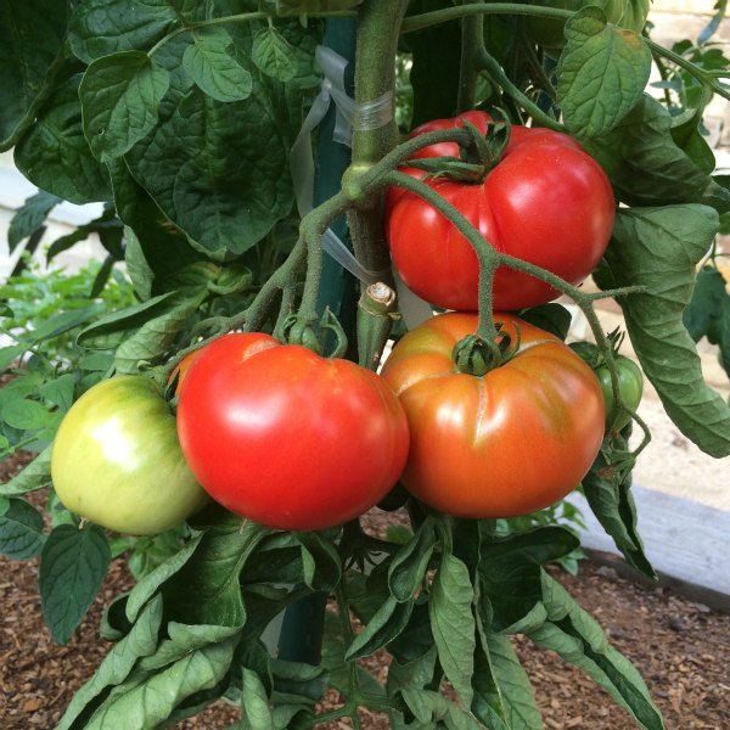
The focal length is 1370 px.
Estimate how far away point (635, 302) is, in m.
0.553
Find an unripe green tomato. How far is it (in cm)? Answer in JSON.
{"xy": [124, 459], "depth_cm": 51.3}
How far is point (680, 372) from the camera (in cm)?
54.9
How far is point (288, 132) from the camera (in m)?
0.603
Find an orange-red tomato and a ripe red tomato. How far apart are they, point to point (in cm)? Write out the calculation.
Orange-red tomato: at (494, 420), depth: about 49.8 cm
Ripe red tomato: at (507, 214), depth: about 51.0 cm
Gap in the image plane: about 7.6 cm
Depth gap = 51.0 - 49.8 = 1.2 cm
Total distance = sqrt(gap in the image plane^2 + depth gap^2) = sqrt(7.6^2 + 1.2^2) = 7.7 cm
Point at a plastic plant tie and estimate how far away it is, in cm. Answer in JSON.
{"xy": [342, 122], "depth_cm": 58.3}
